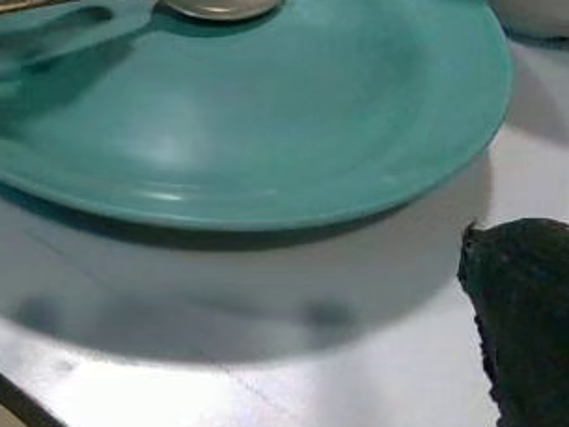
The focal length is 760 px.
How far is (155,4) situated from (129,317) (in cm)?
14.8

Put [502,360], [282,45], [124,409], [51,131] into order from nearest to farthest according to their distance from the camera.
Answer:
[502,360] → [124,409] → [51,131] → [282,45]

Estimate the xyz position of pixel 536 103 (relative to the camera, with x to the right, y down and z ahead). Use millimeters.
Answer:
(94, -42, 305)

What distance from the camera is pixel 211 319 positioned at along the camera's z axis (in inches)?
8.20

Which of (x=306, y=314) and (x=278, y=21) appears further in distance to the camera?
(x=278, y=21)

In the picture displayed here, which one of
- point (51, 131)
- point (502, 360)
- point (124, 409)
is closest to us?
point (502, 360)

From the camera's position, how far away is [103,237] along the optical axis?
218 mm

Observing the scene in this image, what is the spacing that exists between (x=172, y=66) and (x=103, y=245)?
8.6 cm

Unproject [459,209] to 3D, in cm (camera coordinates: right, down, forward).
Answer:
(5.5, -0.1, 25.4)

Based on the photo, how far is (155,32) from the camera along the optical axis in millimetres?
286

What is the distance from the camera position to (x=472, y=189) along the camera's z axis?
10.35 inches

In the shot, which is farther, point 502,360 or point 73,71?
point 73,71

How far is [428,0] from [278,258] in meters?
0.13

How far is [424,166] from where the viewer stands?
0.23 meters

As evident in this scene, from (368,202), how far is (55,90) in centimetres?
11.4

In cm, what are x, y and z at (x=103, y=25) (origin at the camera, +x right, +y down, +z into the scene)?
(-6.9, -7.2, 28.1)

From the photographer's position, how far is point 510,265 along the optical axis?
0.307 feet

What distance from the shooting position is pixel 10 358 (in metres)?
0.19

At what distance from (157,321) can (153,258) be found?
2.1cm

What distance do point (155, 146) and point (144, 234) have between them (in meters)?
0.04

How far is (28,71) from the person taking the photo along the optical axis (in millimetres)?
253

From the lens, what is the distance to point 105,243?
217 mm

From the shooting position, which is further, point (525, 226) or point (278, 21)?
point (278, 21)
